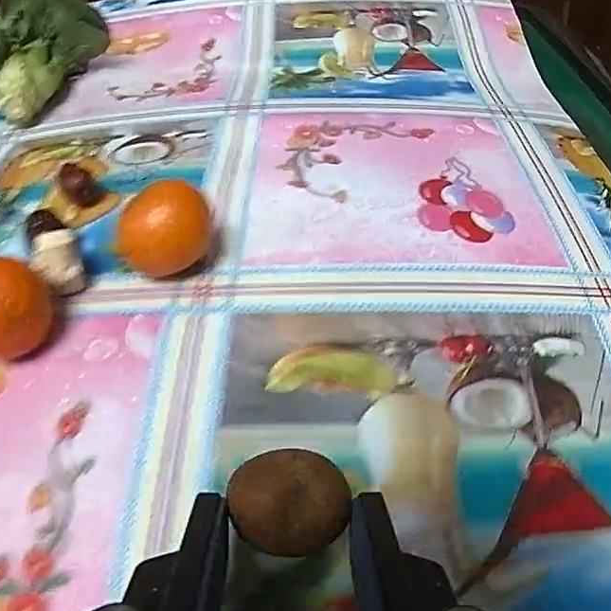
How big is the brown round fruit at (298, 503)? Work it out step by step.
True span ≈ 2.4 cm
Edge pixels: (227, 503), (350, 503)
Span in the image = 350 - 227 = 123 px
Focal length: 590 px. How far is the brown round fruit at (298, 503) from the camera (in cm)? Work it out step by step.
Distance = focal length * true span / span in the image = 590 * 2.4 / 123 = 11.5 cm
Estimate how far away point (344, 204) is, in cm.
22.6
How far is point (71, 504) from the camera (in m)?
0.14
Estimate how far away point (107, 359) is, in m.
0.18
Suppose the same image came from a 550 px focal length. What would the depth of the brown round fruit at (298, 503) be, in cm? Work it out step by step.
Distance = focal length * true span / span in the image = 550 * 2.4 / 123 = 10.7 cm
